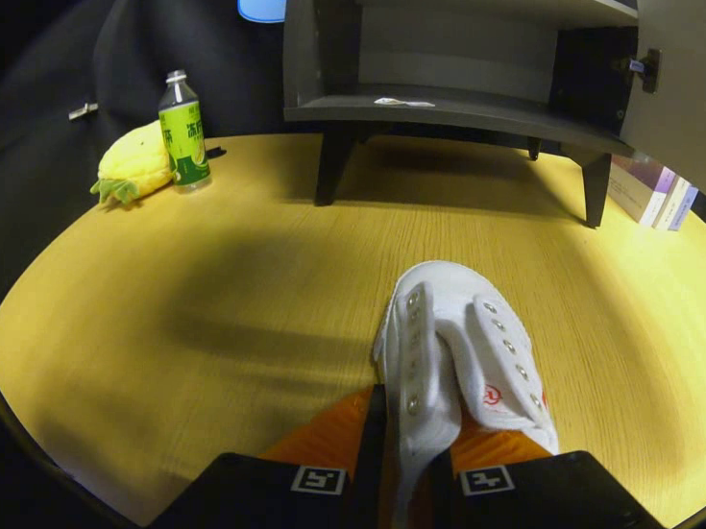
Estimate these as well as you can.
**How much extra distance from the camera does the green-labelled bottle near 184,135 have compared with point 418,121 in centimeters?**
Approximately 10.9cm.

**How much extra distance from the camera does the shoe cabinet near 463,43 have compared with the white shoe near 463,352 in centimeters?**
Approximately 24.7cm.

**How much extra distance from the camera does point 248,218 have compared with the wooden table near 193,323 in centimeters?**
Approximately 11.7cm.

